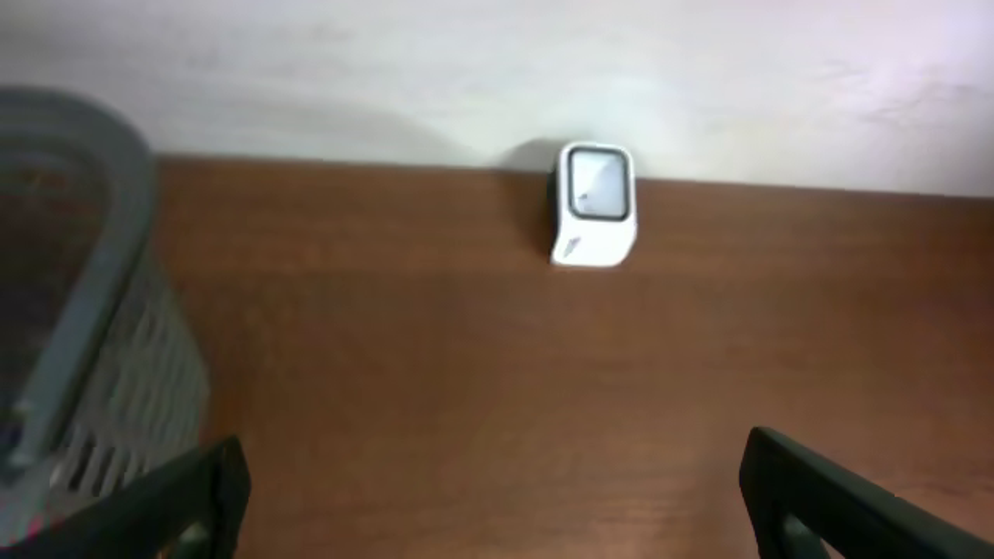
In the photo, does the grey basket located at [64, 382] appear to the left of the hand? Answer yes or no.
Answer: yes
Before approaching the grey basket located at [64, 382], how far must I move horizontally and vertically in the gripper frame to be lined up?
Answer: 0.158 meters left, 0.042 meters down
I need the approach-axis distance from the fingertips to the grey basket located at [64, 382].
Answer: 0.076 meters
